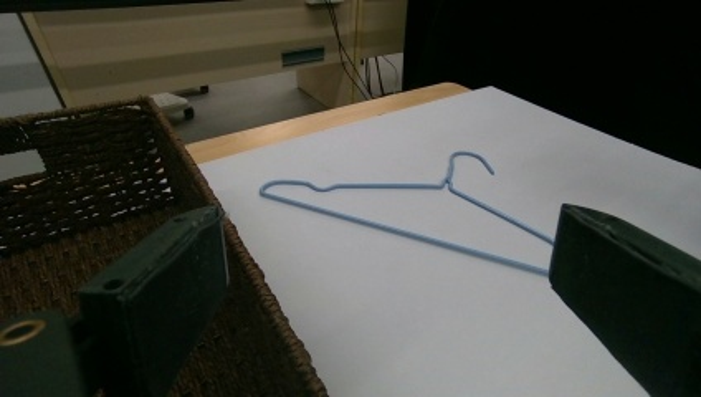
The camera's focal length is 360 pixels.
> what depth is the wicker basket at (x=91, y=181) at
32.8 centimeters
> Say which is more distant from the camera: pixel (x=491, y=169) or pixel (x=15, y=108).
Pixel (x=15, y=108)
> Is pixel (x=147, y=116) farther from the camera than pixel (x=356, y=351), or is it the other way around?
Pixel (x=147, y=116)
